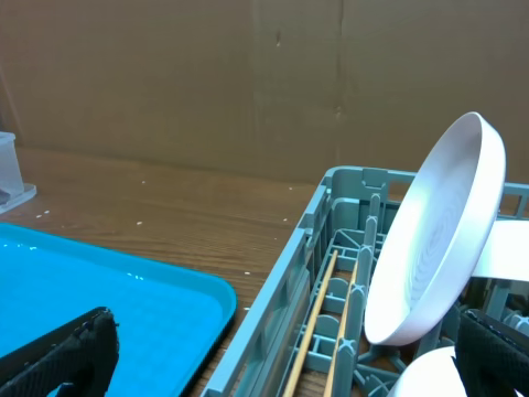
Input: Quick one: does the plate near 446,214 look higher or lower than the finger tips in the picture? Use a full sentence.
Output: In the picture, the plate near 446,214 appears higher than the finger tips.
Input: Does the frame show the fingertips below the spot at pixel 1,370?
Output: No.
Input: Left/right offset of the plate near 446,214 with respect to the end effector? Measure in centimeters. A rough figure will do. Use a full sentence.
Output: The sideways correction needed to align the end effector with the plate near 446,214 is 13 cm to the right.
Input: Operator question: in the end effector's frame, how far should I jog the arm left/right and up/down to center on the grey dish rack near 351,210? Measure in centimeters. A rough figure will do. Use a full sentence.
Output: In the tool frame, pointing the fingers straight at the grey dish rack near 351,210 calls for a shift of 8 cm to the right and 13 cm down.
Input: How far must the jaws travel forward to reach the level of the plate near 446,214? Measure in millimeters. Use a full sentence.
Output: In the gripper's forward direction, the gap from the tips to the plate near 446,214 measures 190 mm.
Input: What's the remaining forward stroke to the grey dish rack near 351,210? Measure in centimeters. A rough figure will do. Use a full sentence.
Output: Depth-wise, along the approach, the grey dish rack near 351,210 lies in front of the fingers by 33 cm.
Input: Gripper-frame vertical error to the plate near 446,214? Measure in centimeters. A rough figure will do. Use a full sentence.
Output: The TCP, moving up or down in gripper coordinates to center on the plate near 446,214, needs to go 6 cm down.
